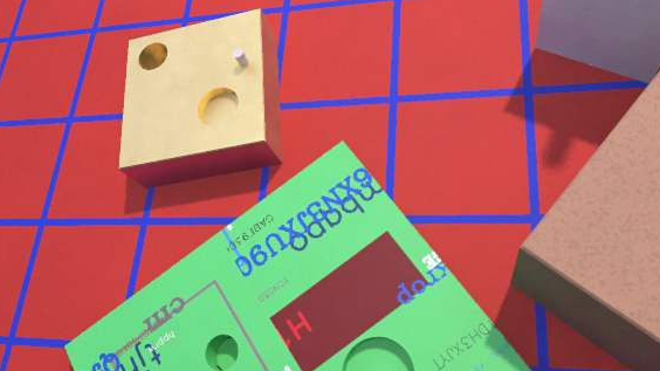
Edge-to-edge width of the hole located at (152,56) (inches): 0.6 inches
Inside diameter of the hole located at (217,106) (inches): 0.8 inches
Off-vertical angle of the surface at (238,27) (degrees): 90°
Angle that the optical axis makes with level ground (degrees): 63°
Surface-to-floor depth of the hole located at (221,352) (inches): 0.4 inches
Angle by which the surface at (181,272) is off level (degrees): 0°
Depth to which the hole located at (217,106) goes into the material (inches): 0.2 inches
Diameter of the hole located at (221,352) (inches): 0.6 inches
